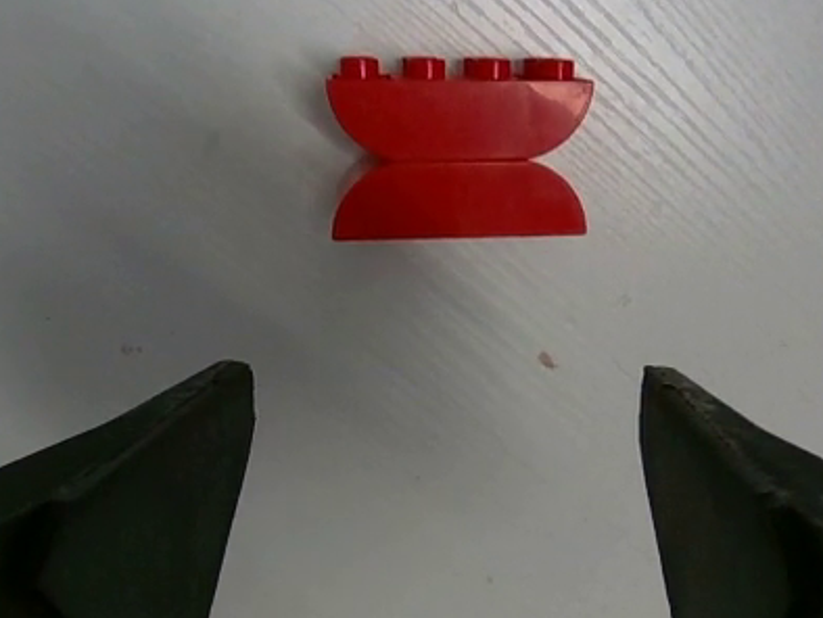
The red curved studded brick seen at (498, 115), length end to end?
My estimate is 6.0 cm.
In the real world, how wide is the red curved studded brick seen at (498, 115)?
1.9 cm or so.
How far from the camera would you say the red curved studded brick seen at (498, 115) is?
It's about 19.5 cm away.
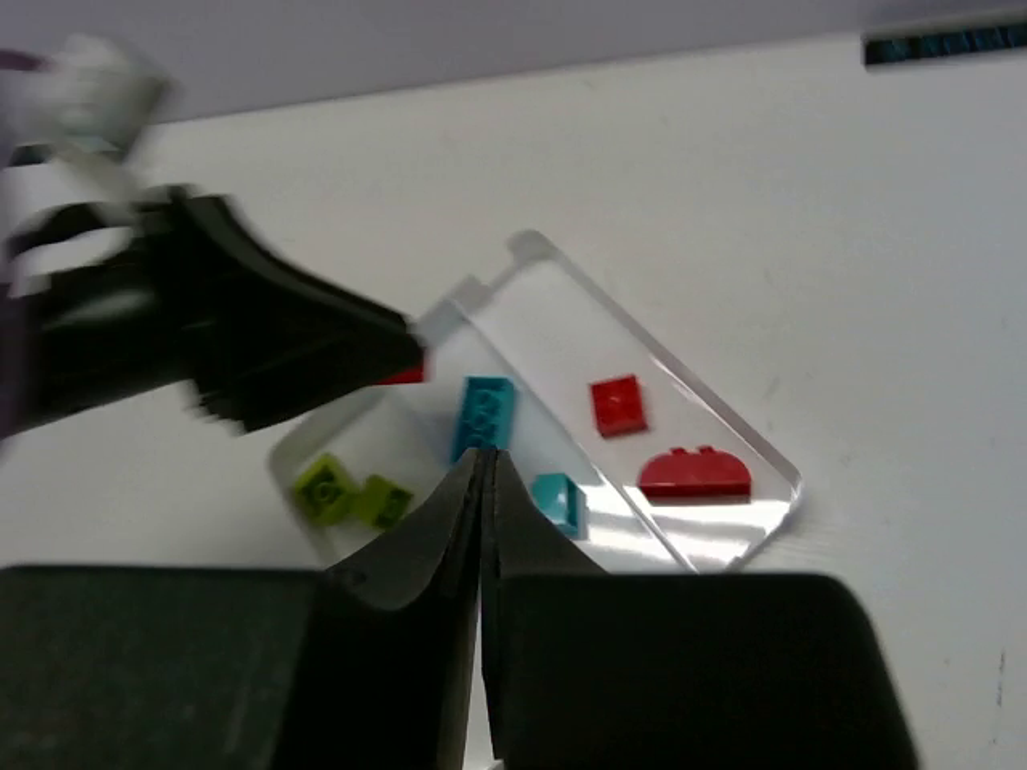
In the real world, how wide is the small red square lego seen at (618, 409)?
2.9 cm or so.
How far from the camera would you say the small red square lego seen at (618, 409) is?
It's about 39.8 cm away.
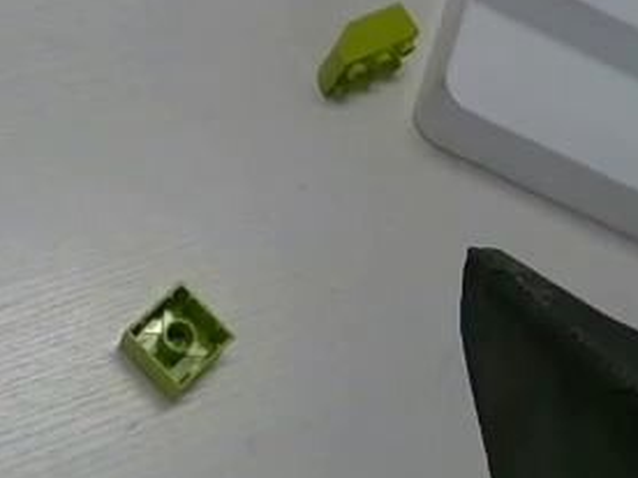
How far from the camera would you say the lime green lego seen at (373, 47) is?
It's about 43.0 cm away.
